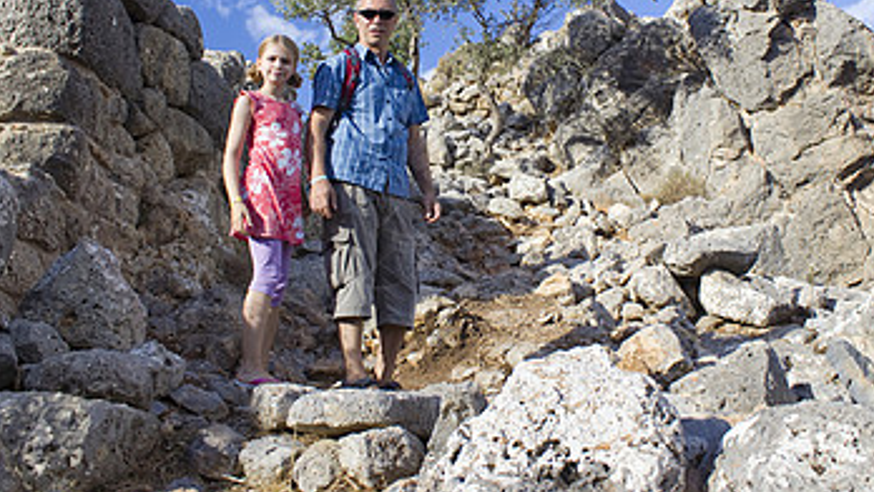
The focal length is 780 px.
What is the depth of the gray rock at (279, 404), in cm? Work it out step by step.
Opposite edges: (251, 389), (315, 389)
Physical size: about 29.6 cm
Size in pixels = 315 - 251 = 64 px
Depth = focal length * physical size / size in pixels = 780 * 29.6 / 64 = 360.8 cm
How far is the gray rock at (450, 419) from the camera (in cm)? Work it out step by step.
Opposite edges: (485, 395), (426, 455)
Physical size: about 35.1 cm
Size in pixels = sqrt((485 - 426)^2 + (455 - 395)^2) = 84 px
Depth = focal length * physical size / size in pixels = 780 * 35.1 / 84 = 325.9 cm
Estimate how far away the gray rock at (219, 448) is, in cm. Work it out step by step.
Opposite edges: (188, 450), (240, 450)
Physical size: about 21.9 cm
Size in pixels = 240 - 188 = 52 px
Depth = focal length * physical size / size in pixels = 780 * 21.9 / 52 = 328.5 cm
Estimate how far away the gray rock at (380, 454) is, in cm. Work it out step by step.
Opposite edges: (337, 454), (424, 454)
Physical size: about 34.8 cm
Size in pixels = 424 - 337 = 87 px
Depth = focal length * physical size / size in pixels = 780 * 34.8 / 87 = 312.0 cm
